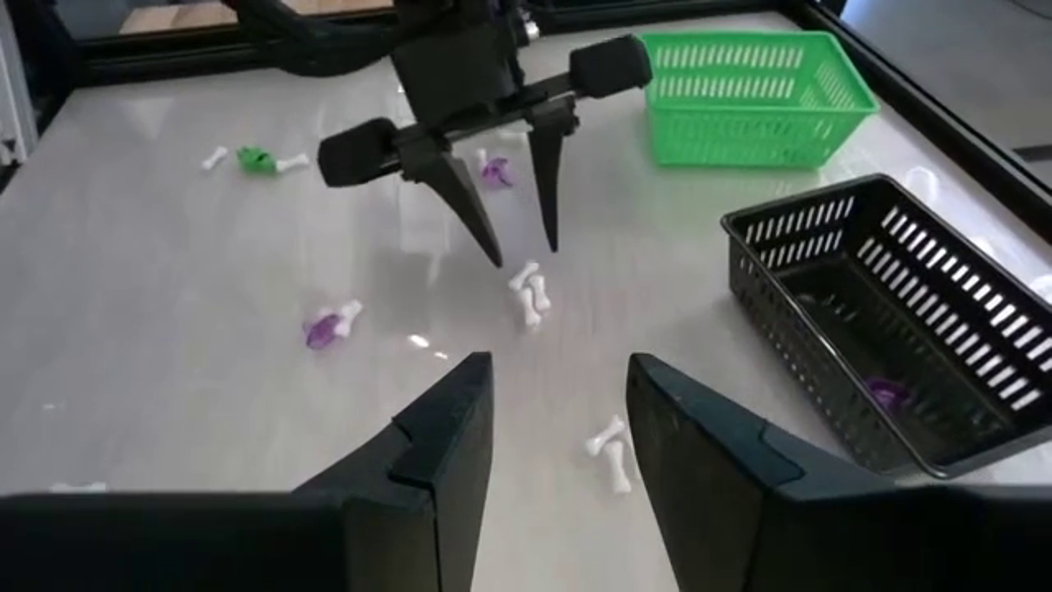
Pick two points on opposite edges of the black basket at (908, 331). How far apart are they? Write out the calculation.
Physical size ≈ 15.5 cm
Edges: (810, 193), (1007, 456)
Size in the image = √((1007 - 810)² + (456 - 193)²) = 329 px
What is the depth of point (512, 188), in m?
0.393
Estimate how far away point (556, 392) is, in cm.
28.4
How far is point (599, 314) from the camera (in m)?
0.316
